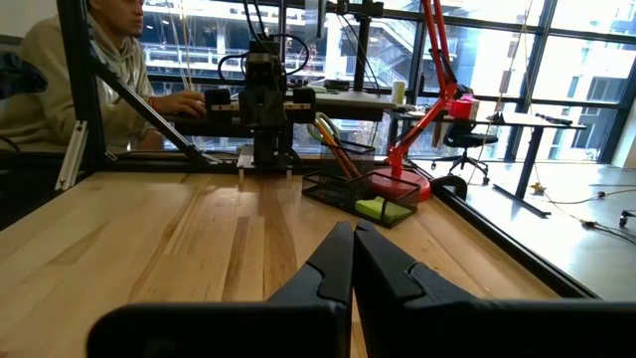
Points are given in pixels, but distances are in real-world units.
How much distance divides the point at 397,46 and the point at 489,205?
6.376ft

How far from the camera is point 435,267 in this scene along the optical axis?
0.438 meters

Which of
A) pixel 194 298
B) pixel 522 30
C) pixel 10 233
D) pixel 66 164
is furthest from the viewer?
pixel 522 30

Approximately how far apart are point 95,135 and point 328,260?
76.1 centimetres

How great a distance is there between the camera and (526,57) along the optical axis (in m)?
3.824

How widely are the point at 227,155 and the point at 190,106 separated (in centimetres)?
29.5

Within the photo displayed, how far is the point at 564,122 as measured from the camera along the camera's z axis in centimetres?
276.7

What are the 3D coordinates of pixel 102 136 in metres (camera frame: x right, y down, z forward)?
(-0.467, -0.091, 0.673)

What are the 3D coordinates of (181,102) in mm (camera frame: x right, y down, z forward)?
(-439, -237, 984)

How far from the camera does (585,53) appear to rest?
3.908 metres

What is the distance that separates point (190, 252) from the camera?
428 mm

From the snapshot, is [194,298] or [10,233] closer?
[194,298]

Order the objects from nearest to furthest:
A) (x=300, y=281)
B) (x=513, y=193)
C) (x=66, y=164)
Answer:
1. (x=300, y=281)
2. (x=66, y=164)
3. (x=513, y=193)

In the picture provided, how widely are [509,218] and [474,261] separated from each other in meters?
2.634

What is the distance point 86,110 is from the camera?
0.644 meters

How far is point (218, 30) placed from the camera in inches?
129.07

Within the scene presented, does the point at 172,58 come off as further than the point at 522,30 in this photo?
No

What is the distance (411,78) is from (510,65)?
1235 millimetres

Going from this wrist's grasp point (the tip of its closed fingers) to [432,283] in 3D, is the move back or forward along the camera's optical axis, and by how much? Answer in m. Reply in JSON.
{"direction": "back", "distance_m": 0.044}

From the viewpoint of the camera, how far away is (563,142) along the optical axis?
13.690 ft

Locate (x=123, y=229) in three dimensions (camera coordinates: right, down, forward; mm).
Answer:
(-295, 72, 470)

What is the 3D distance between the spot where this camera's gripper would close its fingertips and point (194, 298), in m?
0.301

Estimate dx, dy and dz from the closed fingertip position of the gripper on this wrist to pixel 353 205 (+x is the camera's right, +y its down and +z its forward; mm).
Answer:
(41, 27, 476)

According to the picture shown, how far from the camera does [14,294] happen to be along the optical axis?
0.331 metres

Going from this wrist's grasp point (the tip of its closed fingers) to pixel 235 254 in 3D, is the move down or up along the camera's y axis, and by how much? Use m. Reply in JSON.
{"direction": "down", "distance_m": 0.080}

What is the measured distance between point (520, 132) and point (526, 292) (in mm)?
4110

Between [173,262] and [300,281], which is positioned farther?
[173,262]
